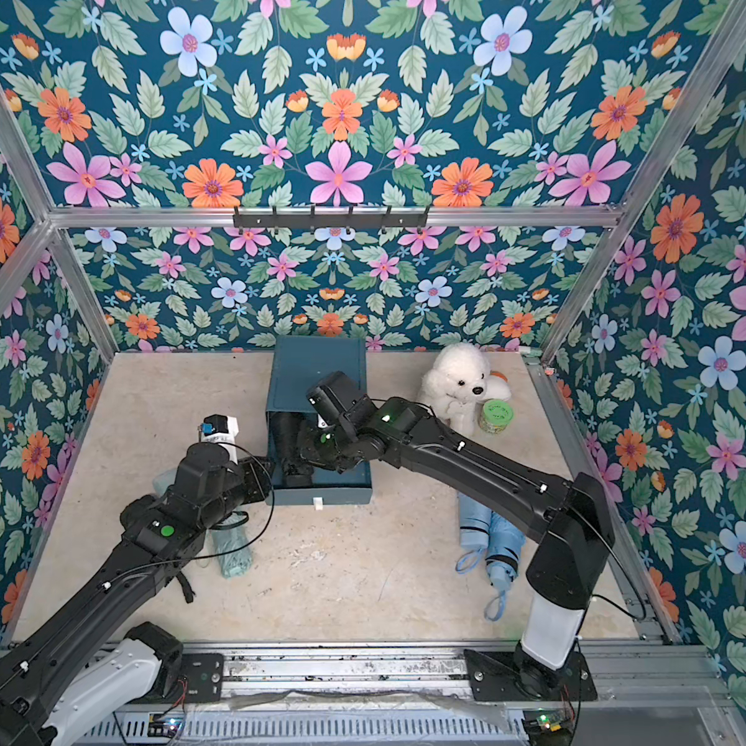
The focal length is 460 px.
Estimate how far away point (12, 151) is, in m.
0.831
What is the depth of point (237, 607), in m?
0.828
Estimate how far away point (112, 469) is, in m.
1.012
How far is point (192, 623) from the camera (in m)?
0.816
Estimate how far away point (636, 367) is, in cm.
93.8
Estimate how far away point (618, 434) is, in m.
0.998
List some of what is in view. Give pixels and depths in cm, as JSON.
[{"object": "orange white toy", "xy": [498, 388], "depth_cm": 109.3}]
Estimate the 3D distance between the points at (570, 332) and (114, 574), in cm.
116.7
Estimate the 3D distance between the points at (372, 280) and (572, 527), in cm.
77.1
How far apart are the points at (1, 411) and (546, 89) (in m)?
1.131
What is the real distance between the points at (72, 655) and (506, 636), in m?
0.701
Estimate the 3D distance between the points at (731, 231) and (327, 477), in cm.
77.0
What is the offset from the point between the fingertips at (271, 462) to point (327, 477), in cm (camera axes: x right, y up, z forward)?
9.9, -3.3, 4.0
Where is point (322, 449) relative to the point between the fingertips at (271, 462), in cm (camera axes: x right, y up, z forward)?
8.4, 3.3, -8.7
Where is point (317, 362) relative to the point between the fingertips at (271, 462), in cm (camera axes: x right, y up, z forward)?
8.3, 18.1, 10.7
